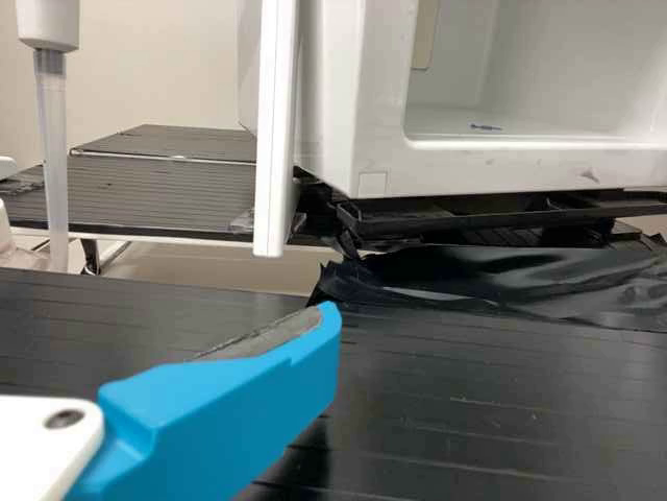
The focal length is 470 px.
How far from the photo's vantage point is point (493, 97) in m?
0.530

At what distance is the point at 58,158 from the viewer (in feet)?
1.009

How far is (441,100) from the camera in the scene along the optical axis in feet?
1.836

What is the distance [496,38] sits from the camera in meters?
0.527

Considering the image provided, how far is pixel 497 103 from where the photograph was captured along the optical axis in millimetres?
525

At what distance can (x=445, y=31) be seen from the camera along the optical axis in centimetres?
53.2
